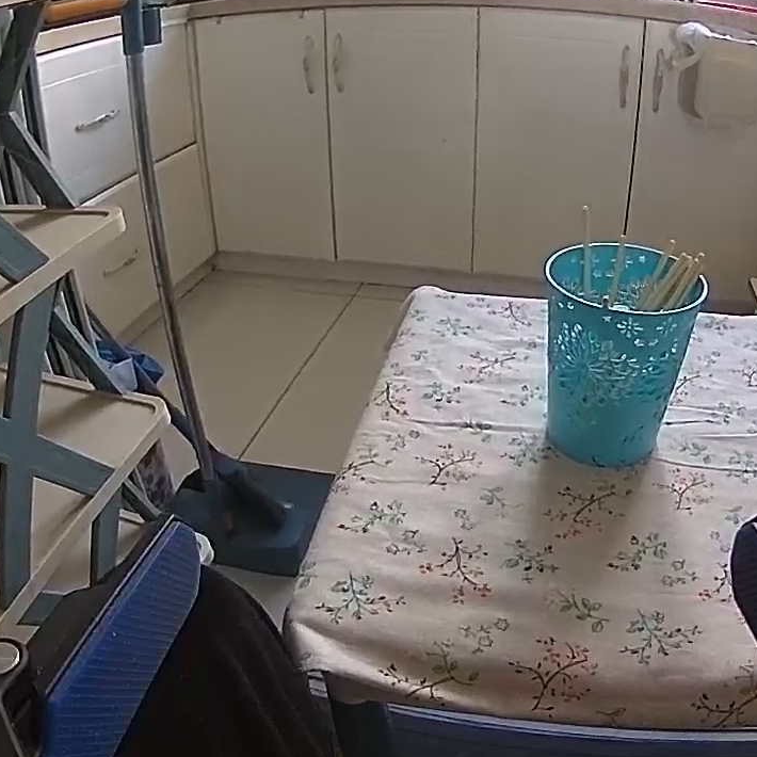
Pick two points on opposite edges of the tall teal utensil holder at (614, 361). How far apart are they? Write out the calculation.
Actual size ≈ 19.2 cm
Edge pixels: (626, 246), (628, 465)
Size in the image = √((628 - 626)² + (465 - 246)²) = 219 px
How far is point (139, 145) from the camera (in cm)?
60.9
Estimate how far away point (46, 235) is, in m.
0.366
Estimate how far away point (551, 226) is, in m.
1.572
